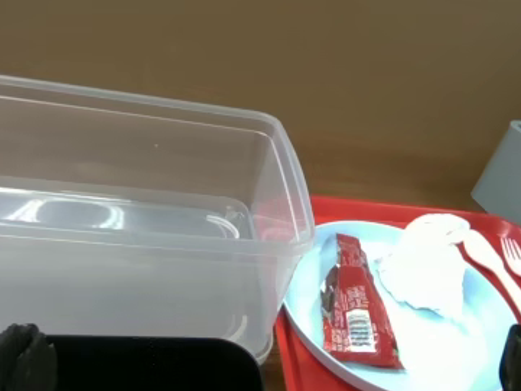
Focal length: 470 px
Sideways adjustment for the plate at pixel (448,349)? Round it.

12 centimetres to the right

Work out how far the gripper fingertips are from the red sachet wrapper at pixel (358,342). Round it.

approx. 24 centimetres

Advance the TCP 10 centimetres along its approach direction: would it remain short of the plate at pixel (448,349)? Write 1 for yes and 0 for no.

1

